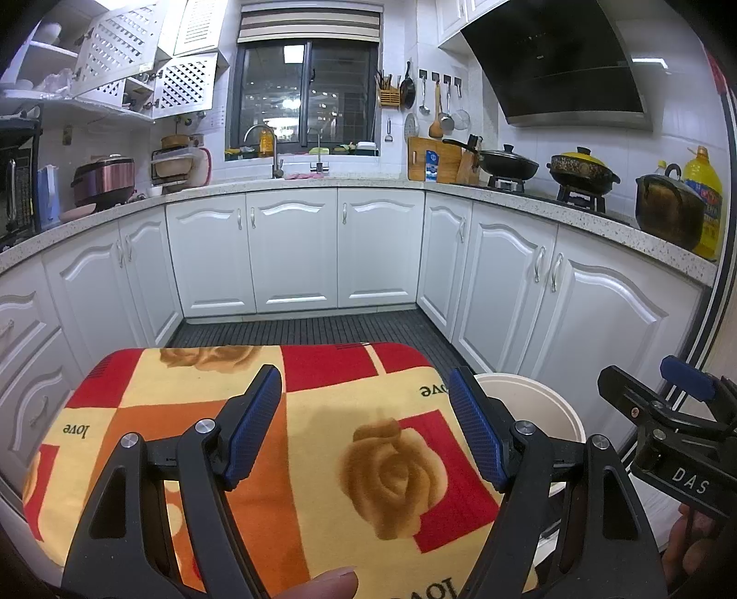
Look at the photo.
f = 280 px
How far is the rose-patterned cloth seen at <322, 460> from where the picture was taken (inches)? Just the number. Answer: 9.9
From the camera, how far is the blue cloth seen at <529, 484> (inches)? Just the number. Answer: No blue cloth in this image
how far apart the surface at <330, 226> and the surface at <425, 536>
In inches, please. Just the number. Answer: 53.7
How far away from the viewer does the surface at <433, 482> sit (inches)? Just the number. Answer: 9.0
